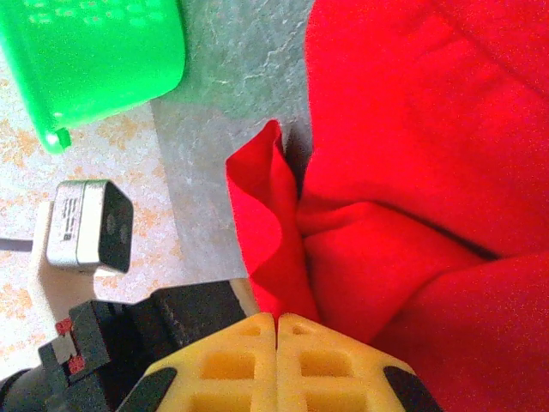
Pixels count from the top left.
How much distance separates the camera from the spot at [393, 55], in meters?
About 0.077m from the camera.
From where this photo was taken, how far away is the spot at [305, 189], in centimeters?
Roughly 11.7cm.
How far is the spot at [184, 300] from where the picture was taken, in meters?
I'd estimate 0.147m.
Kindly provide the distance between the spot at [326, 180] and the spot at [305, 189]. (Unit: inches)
Around 0.5in, point to point.
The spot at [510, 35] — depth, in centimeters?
Its depth is about 6.4cm.
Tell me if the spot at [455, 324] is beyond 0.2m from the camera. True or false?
False
